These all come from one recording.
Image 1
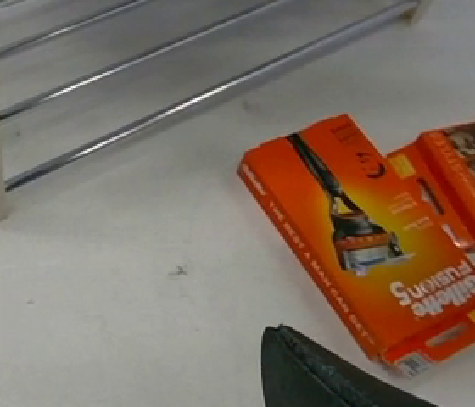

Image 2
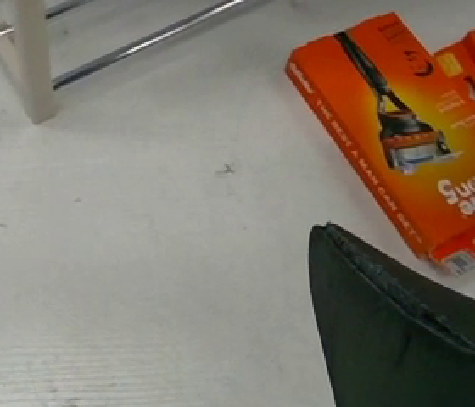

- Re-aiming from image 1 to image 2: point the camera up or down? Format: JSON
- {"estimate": "down"}
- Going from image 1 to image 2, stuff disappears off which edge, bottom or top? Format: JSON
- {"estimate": "top"}
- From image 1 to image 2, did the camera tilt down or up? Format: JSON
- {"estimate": "down"}
